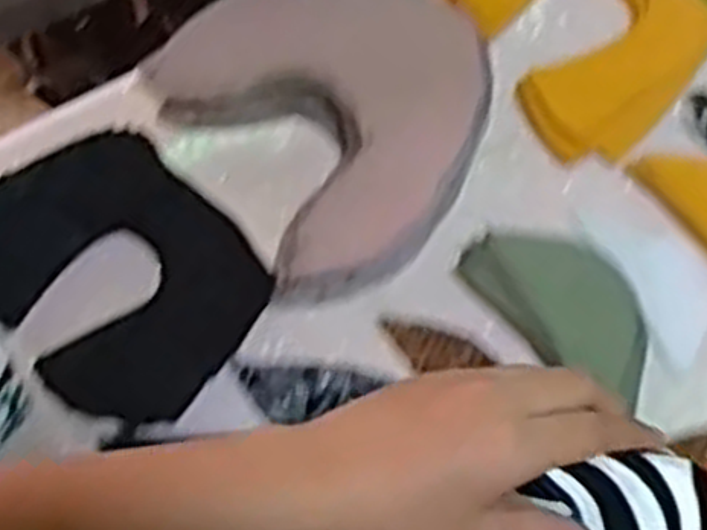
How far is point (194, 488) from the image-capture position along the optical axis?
412 mm

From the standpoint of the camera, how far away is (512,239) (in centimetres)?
62.7

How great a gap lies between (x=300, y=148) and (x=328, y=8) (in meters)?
0.083

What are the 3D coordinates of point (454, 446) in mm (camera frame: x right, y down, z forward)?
(37, 67, 426)

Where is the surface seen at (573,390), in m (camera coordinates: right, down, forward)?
(0.085, 0.049, 0.452)

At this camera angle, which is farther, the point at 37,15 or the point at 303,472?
the point at 37,15

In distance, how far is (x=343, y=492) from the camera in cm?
41.9

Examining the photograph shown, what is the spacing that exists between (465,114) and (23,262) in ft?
0.855

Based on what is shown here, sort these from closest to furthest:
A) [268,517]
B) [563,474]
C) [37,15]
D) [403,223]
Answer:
1. [268,517]
2. [563,474]
3. [403,223]
4. [37,15]

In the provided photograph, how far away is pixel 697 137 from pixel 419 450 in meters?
0.350

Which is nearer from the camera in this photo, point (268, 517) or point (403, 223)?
point (268, 517)

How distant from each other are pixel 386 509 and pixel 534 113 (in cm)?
34.5

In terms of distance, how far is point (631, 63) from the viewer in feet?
2.313

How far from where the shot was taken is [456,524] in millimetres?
430

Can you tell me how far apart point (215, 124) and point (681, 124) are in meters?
0.276

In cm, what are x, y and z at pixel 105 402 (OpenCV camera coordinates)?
(-13.5, 7.5, 62.7)

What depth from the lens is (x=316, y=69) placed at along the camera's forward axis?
667 millimetres

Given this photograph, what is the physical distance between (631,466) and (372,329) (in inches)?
8.58

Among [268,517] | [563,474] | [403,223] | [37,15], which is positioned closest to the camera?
[268,517]

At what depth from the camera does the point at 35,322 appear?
64.9 centimetres

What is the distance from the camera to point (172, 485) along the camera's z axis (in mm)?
412

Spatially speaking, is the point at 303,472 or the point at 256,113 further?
the point at 256,113

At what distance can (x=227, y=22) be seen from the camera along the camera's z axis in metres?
0.659
